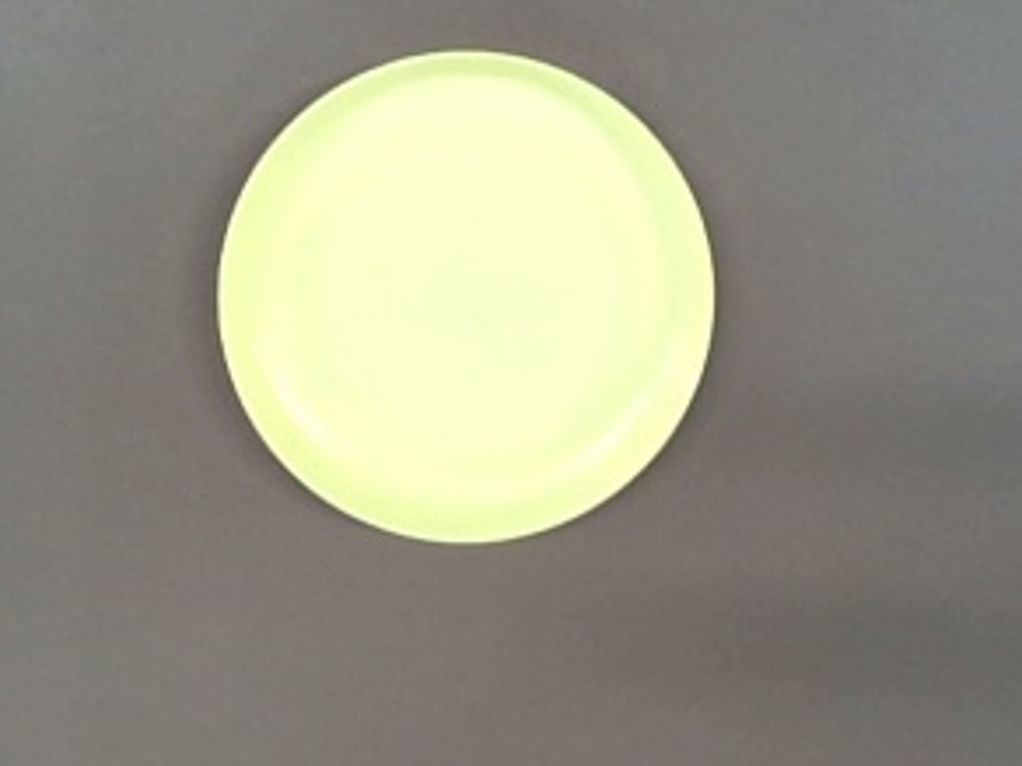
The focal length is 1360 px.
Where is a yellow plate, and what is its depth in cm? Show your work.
Location: (470, 267)
Edge pixels: (222, 297), (712, 297)
Size in pixels = 712 − 222 = 490 px
Real size ≈ 18.5 cm
Distance = focal length × real size ÷ size in pixels = 1360 × 18.5 ÷ 490 = 51.3 cm
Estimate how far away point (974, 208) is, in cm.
51.9
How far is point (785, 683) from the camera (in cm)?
56.2
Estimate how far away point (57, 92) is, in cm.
50.0
